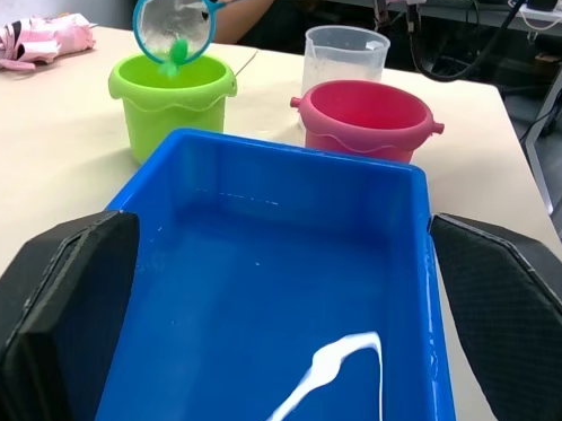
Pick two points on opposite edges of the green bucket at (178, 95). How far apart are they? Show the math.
True size: about 10.4 cm
Edges: (125, 115), (235, 74)
Apparent size = sqrt((235 - 125)^2 + (115 - 74)^2) = 117 px
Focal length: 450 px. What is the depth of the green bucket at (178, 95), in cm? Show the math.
Depth = focal length * true size / apparent size = 450 * 10.4 / 117 = 40.0 cm
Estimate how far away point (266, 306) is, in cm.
29.4
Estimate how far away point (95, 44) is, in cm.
75.3
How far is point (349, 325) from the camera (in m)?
0.28
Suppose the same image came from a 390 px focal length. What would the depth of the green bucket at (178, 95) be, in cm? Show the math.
Depth = focal length * true size / apparent size = 390 * 10.4 / 117 = 34.7 cm
